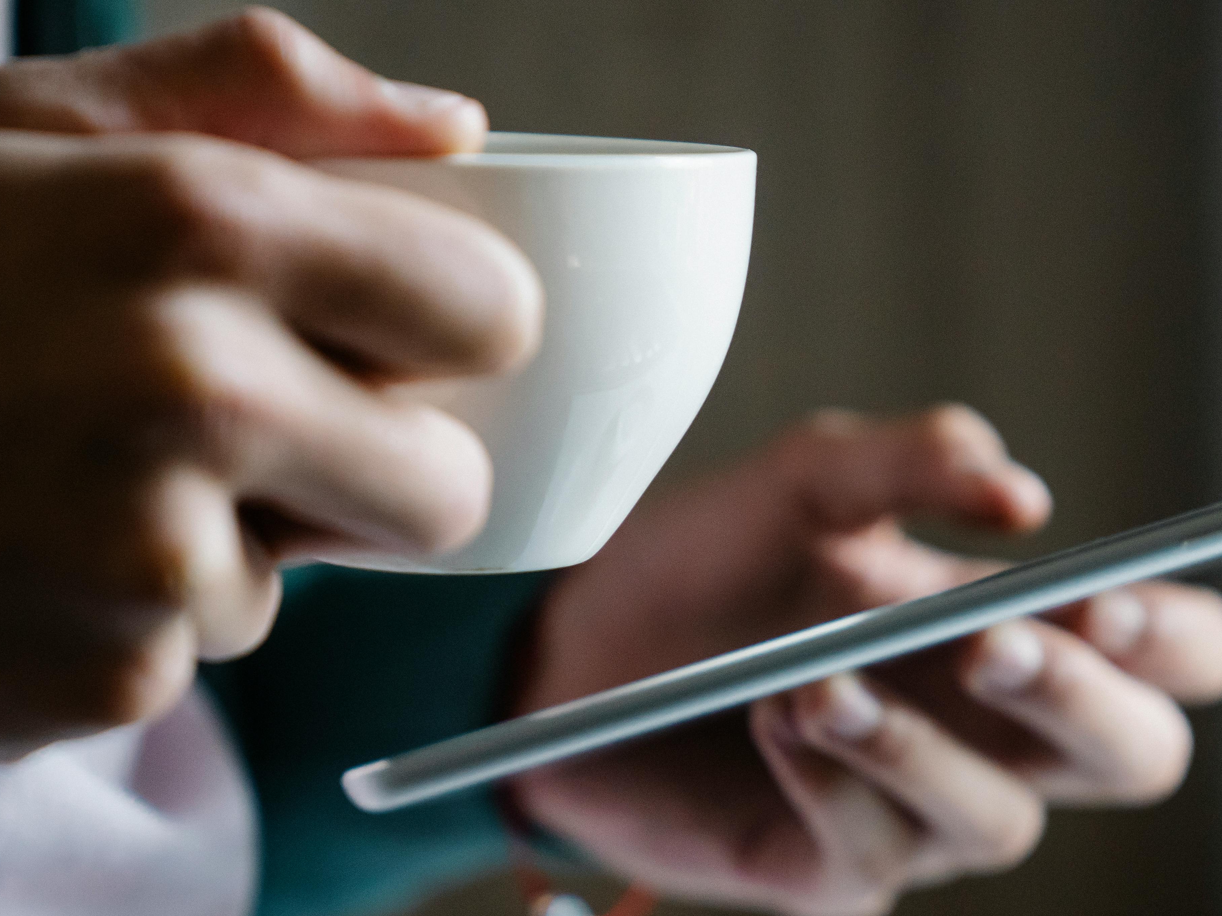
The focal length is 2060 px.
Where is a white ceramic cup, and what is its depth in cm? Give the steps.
Position in the image: (599, 326)
Endpoints: (535, 567), (627, 141)
Size in pixels = sqrt((627 - 535)**2 + (567 - 141)**2) = 436 px
Real size ~ 6.5 cm
Depth = focal length * real size / size in pixels = 2060 * 6.5 / 436 = 30.7 cm
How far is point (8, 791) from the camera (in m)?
0.442
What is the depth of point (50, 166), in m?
0.268
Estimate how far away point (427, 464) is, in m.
0.286
